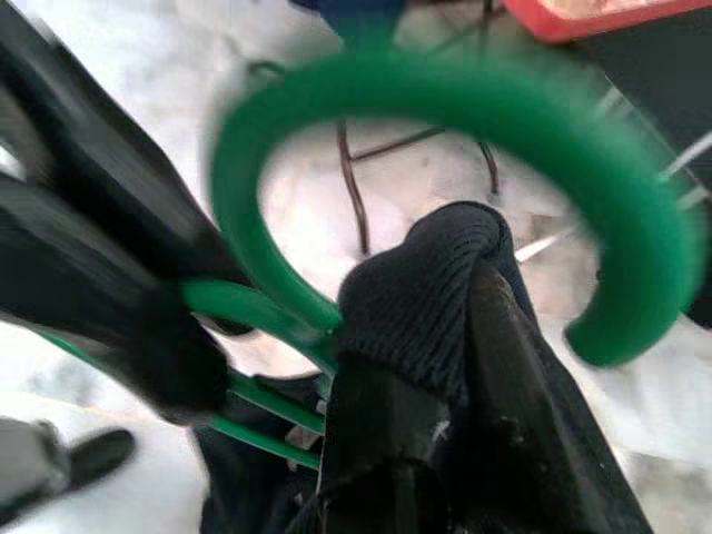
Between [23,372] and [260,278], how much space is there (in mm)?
878

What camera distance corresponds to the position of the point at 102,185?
0.244 ft

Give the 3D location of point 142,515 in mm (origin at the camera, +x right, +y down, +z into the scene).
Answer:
(-339, 399, 707)

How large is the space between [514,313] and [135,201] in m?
0.064

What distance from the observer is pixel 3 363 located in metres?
0.734

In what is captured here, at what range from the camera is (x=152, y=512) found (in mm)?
713

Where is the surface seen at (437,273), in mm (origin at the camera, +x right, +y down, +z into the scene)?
(12, 2, 69)

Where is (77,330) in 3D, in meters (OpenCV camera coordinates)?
(-0.045, 0.011, 0.073)

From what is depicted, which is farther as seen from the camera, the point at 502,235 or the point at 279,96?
the point at 502,235

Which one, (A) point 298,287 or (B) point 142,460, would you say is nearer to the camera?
(A) point 298,287

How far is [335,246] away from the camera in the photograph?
3.188 ft

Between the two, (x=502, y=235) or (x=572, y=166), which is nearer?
(x=572, y=166)

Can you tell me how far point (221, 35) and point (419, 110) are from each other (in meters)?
1.271

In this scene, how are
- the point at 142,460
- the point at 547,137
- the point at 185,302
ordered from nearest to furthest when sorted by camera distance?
the point at 547,137 → the point at 185,302 → the point at 142,460

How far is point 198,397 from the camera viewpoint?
3.44 inches

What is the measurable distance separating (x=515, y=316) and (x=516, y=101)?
29 mm

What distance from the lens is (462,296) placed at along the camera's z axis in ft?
0.215

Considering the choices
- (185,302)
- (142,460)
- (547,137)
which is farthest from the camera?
(142,460)

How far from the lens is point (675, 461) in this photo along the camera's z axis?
1.008 meters

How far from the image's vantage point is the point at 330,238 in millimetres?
978

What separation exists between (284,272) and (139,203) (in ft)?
0.098

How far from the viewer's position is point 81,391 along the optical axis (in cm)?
75.4
